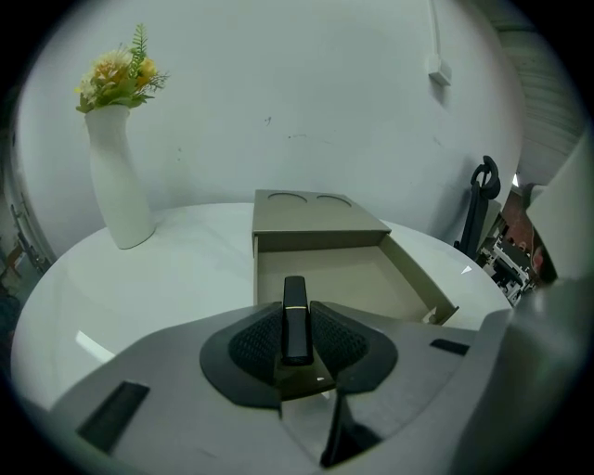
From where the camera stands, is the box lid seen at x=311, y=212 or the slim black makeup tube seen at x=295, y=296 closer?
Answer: slim black makeup tube
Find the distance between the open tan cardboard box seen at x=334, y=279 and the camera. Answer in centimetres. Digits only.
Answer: 18.6
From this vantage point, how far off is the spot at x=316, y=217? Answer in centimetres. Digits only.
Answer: 23.3
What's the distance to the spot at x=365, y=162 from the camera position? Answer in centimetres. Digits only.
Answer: 36.7
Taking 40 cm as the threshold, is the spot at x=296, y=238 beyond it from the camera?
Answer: No
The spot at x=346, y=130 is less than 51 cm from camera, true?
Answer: Yes
